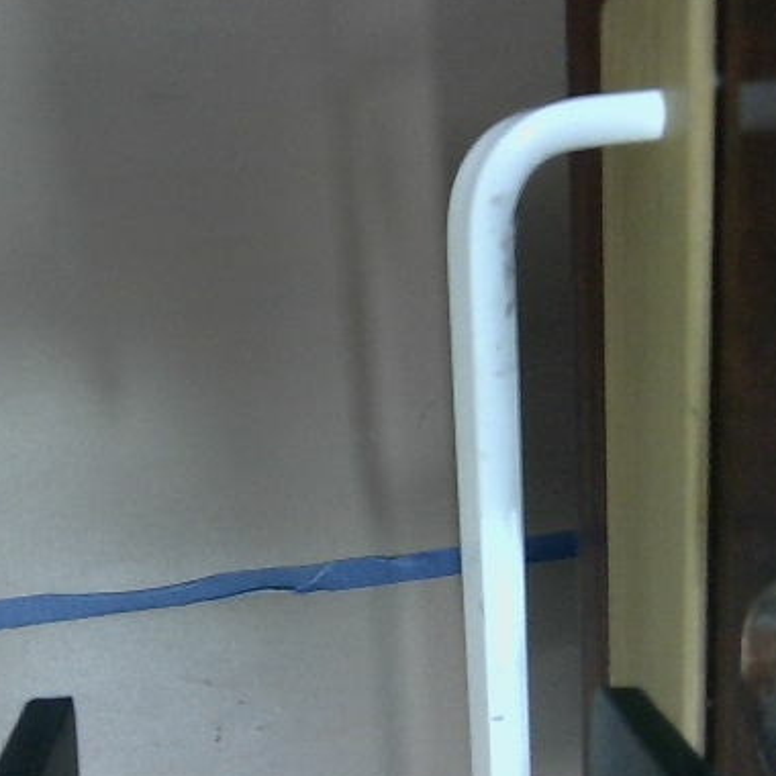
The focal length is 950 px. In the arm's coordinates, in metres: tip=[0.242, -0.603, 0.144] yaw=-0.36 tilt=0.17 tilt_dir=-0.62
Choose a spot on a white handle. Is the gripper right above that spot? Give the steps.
White handle: at (493, 174)
Spot straight below the gripper: (223, 491)
Offset right in the image ≈ 0.025 m
Offset up in the image ≈ 0.090 m
Image right, in the arm's axes = (cos(yaw), sin(yaw)) = (cos(-0.36), sin(-0.36)) = (0.936, -0.352)
Image up, in the arm's axes = (-sin(yaw), cos(yaw)) = (0.352, 0.936)
Move = offset right × image right + offset up × image up = 0.025 × (0.936, -0.352) + 0.090 × (0.352, 0.936) = (0.055, 0.075) m
Goal = tip + move = (0.242, -0.603) + (0.055, 0.075) = (0.297, -0.528) m
Length of the move = √(0.055² + 0.075²) = 0.093 m
Lined up (within 0.02 m)? 0.093 ≥ 0.02, so no
